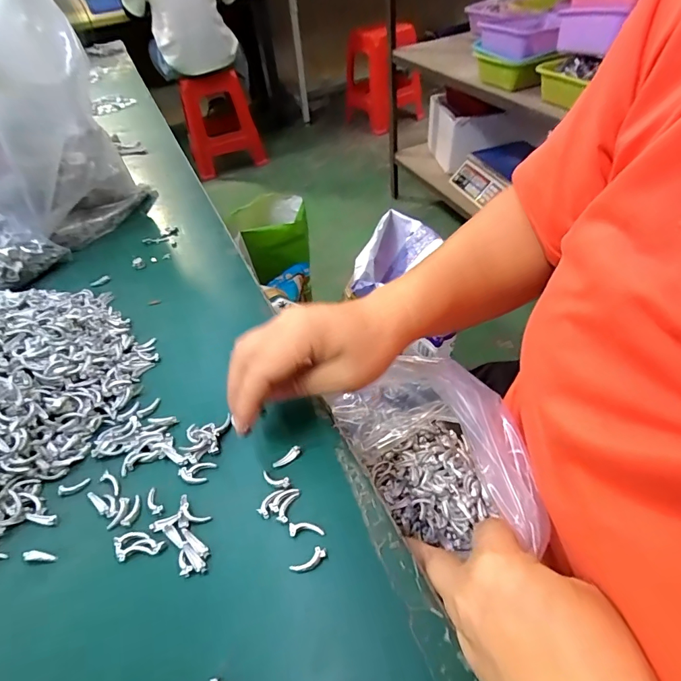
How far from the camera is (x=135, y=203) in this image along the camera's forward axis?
552 mm

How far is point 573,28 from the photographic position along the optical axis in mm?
907

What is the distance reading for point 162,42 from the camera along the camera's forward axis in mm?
1603

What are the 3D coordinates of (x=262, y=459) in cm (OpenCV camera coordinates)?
(-5.3, 8.1, 27.8)

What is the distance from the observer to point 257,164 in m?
2.379

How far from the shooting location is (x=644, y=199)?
18.0 centimetres

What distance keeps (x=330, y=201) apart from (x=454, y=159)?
591 mm

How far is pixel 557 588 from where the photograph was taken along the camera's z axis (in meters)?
0.175

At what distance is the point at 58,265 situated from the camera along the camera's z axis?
48.4cm

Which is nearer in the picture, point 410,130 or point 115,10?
point 115,10

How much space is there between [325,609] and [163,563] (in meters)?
0.099

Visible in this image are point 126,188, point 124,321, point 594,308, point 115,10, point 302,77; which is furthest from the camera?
point 302,77

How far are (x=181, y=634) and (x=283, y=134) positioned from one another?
2557mm

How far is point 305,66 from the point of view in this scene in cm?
211.5

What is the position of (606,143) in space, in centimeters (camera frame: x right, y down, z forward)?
(13.3, -9.8, 21.2)

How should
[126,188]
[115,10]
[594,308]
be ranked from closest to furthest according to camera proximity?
[594,308], [126,188], [115,10]

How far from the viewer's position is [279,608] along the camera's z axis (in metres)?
0.215

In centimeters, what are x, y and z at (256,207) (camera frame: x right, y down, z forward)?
(-15.2, -24.0, 74.4)

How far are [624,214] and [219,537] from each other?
27.0 centimetres

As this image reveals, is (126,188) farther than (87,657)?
Yes

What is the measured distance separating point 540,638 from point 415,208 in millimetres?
1757

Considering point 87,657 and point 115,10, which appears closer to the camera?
point 87,657

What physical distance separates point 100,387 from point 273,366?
17.4cm
